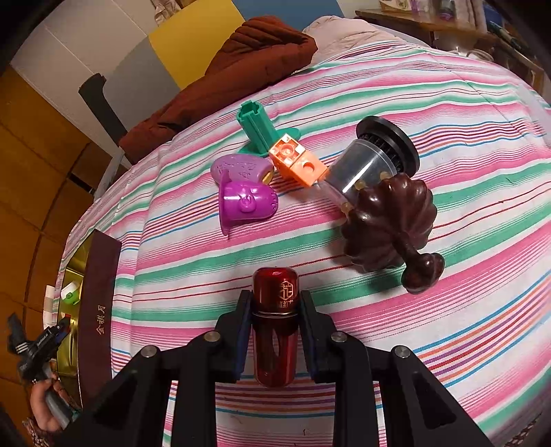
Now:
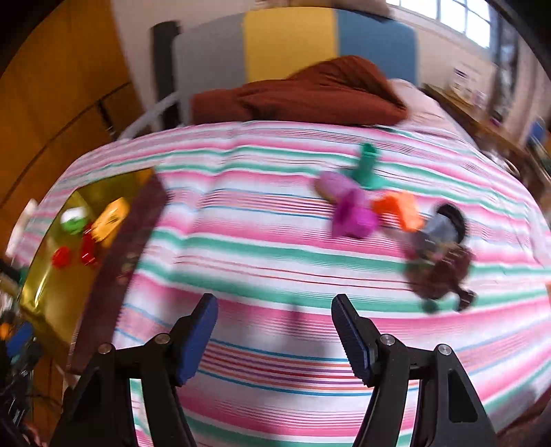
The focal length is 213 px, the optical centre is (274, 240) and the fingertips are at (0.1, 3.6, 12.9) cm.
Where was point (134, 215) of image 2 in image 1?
[101, 272]
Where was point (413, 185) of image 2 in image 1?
[340, 117]
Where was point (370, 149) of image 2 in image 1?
[251, 111]
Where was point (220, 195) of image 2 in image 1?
[149, 227]
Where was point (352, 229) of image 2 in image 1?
[239, 215]
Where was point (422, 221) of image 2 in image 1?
[328, 165]
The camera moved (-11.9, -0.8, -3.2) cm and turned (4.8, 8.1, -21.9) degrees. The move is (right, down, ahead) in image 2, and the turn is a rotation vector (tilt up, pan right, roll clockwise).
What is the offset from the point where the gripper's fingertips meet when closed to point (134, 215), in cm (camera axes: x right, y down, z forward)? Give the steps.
Match in image 1: (101, 272)
Lens distortion: too large to triangulate
Estimated depth ~ 19.7 cm
Right of the camera ~ -15.5 cm
Down from the camera ~ -2.8 cm
Offset = (right, down, depth) - fingertips = (-15.5, -2.8, 19.7) - (0.1, 3.6, 12.9) = (-15.6, -6.4, 6.8) cm
Would closing now pinch that exact spot? no
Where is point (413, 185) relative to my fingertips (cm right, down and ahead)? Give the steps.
Match in image 1: (340, 117)
Lens distortion: too large to triangulate
Estimated depth ~ 25.4 cm
Right of the camera ~ 20.3 cm
Down from the camera ~ -8.0 cm
Offset = (right, down, depth) - fingertips = (20.3, -8.0, 25.4) - (0.1, 3.6, 12.9) = (20.2, -11.6, 12.5) cm
Would closing now pinch that exact spot? no
